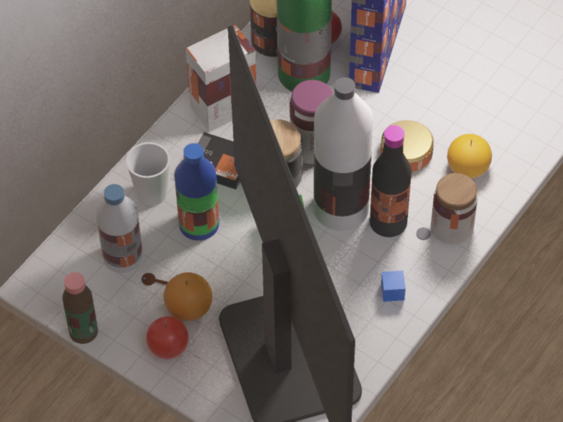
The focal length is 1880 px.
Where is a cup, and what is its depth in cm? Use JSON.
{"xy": [149, 172], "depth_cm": 298.7}
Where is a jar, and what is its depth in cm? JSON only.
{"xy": [454, 208], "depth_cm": 285.3}
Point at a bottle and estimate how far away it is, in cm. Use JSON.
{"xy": [79, 309], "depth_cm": 275.7}
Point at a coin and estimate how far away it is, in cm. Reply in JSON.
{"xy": [423, 233], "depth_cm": 294.3}
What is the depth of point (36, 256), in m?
2.928
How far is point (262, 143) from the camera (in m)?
2.543
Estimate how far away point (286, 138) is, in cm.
292.7
